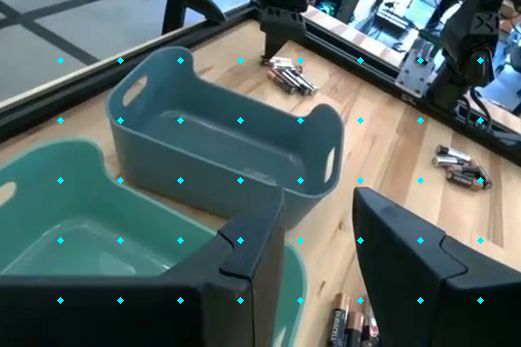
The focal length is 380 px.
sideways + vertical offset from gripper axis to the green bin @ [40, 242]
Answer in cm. left by 19.6, then down by 11.2
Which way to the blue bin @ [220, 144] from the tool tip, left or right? left
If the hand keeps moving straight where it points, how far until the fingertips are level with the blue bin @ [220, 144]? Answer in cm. 29.9
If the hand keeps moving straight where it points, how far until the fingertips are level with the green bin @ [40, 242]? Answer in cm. 14.0
